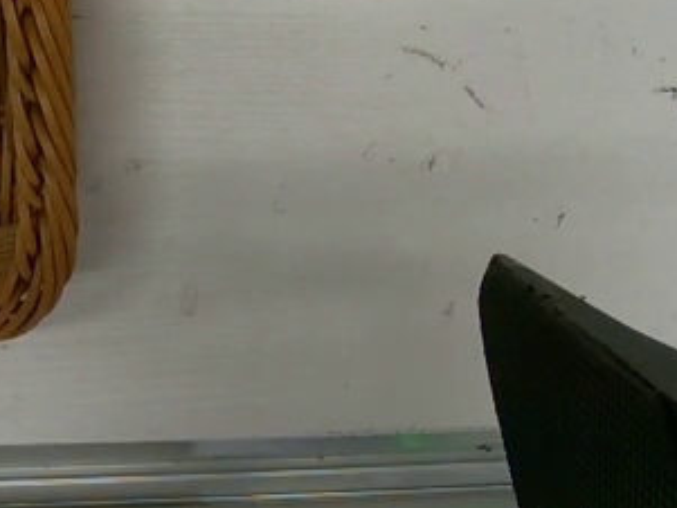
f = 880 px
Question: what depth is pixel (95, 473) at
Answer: 330 mm

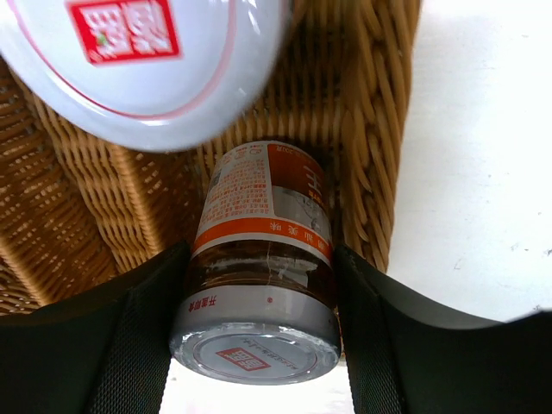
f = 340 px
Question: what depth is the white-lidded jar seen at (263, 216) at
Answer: 121 mm

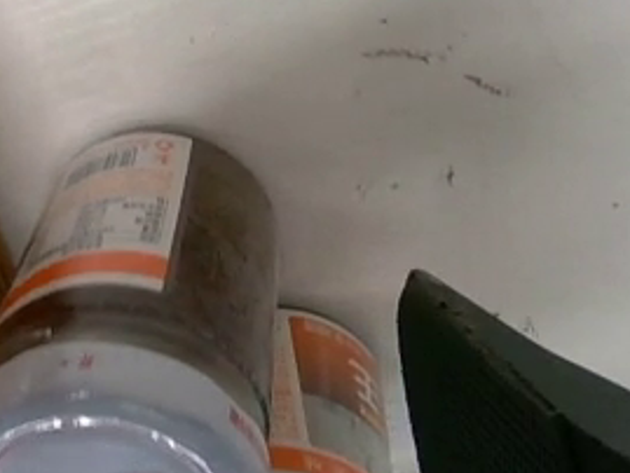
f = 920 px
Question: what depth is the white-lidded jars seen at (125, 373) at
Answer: 154 mm

